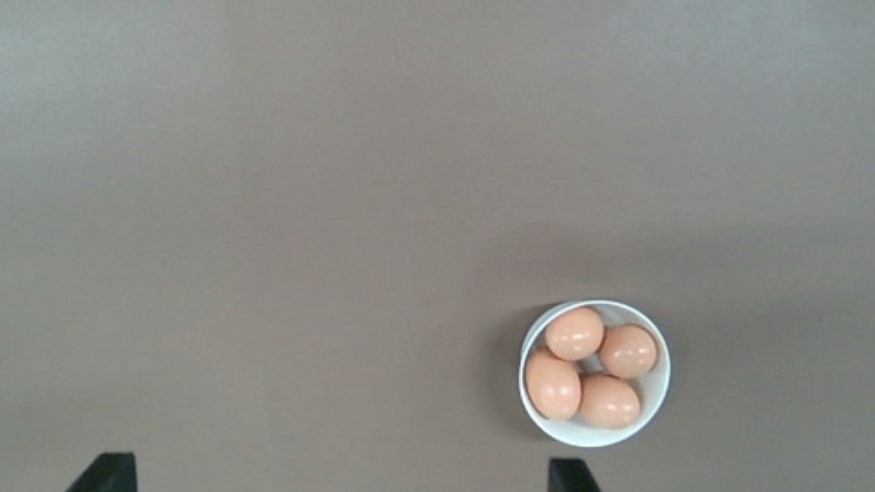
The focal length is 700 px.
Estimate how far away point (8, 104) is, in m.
0.536
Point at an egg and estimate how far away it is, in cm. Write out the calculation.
Position in the image: (554, 378)
Edges: (552, 355), (552, 418)
Size in the image = 418 - 355 = 63 px
True size ~ 4.8 cm
Depth = focal length * true size / size in the image = 700 * 4.8 / 63 = 53.3 cm
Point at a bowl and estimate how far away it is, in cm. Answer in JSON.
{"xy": [573, 431], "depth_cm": 54.5}
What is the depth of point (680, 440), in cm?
59.5
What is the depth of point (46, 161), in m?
0.543
